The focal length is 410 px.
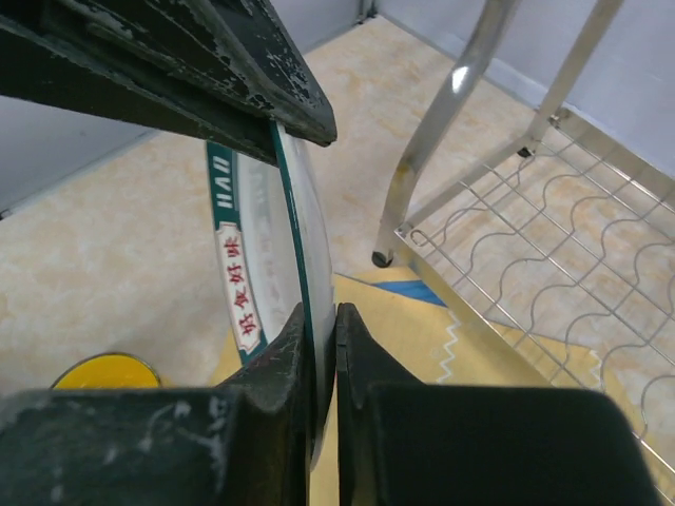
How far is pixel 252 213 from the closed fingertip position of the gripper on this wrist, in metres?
0.079

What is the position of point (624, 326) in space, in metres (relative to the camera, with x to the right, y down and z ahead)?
(0.301, 0.073, 0.428)

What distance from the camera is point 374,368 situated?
8.9 centimetres

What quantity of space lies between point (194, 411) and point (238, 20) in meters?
0.089

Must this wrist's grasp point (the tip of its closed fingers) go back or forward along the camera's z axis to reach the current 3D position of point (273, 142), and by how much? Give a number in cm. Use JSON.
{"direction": "back", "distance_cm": 3.9}

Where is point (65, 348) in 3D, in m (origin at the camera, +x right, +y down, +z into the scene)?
(-0.260, 0.088, 0.392)

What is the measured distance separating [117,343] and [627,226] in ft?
1.911

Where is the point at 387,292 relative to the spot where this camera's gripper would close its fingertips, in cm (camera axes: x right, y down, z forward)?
(5.4, 1.6, 26.6)

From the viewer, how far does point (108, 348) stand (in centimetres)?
39.3

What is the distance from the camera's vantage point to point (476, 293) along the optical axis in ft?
1.441

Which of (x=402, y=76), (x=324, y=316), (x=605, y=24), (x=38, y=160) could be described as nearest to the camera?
(x=324, y=316)

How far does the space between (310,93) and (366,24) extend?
25.97 inches

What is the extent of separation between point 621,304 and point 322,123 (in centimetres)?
46.1

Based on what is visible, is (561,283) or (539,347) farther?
(561,283)

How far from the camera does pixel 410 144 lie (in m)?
0.321

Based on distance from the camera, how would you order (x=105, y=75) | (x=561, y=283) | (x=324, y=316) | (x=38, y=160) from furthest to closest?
1. (x=38, y=160)
2. (x=561, y=283)
3. (x=324, y=316)
4. (x=105, y=75)

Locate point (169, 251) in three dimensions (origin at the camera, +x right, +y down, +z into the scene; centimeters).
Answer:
(-18.3, -0.6, 44.9)

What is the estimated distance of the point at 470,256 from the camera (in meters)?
0.461

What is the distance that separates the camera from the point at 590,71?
542mm

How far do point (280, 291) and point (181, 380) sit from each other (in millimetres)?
237

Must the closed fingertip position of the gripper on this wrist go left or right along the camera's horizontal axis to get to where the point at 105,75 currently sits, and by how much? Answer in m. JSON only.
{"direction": "left", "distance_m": 0.042}

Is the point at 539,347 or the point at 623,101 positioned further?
the point at 623,101

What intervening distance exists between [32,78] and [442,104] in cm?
26.6

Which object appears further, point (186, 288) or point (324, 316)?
point (186, 288)

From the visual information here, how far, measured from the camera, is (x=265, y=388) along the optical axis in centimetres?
7.7

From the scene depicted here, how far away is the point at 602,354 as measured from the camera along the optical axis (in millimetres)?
411

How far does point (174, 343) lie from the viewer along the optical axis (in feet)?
1.309
